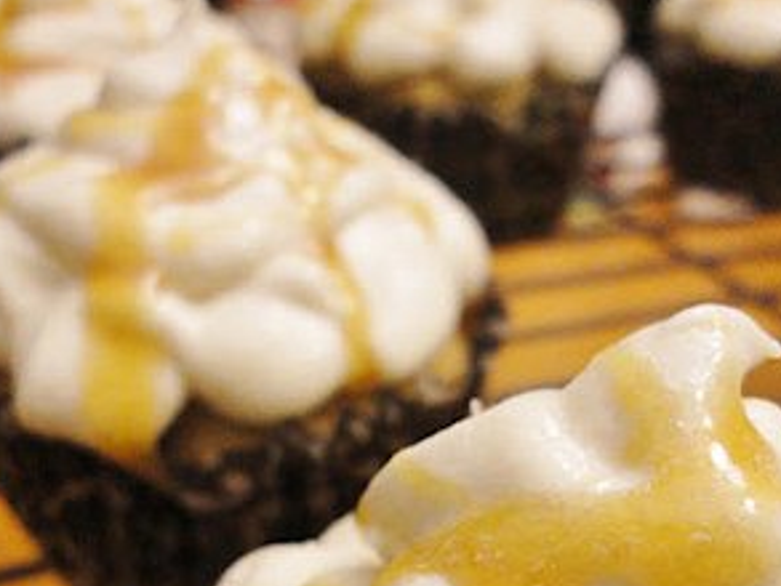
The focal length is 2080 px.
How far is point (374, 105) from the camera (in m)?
0.366
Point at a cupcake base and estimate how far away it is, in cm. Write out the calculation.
Position in the image: (206, 486)
Edge pixels: (25, 523), (478, 390)
Apparent span = sqrt((478 - 25)^2 + (523 - 390)^2) = 472 px
Actual span ≈ 5.9 cm
Depth = focal length * actual span / apparent span = 2080 * 5.9 / 472 = 26.0 cm
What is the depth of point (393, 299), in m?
0.253
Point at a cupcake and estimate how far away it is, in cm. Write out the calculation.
Position in the image: (201, 318)
Edge pixels: (19, 515), (371, 137)
Apparent span = sqrt((371 - 19)^2 + (515 - 137)^2) = 517 px
Actual span ≈ 6.3 cm
Depth = focal length * actual span / apparent span = 2080 * 6.3 / 517 = 25.3 cm
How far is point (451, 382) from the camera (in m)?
0.261
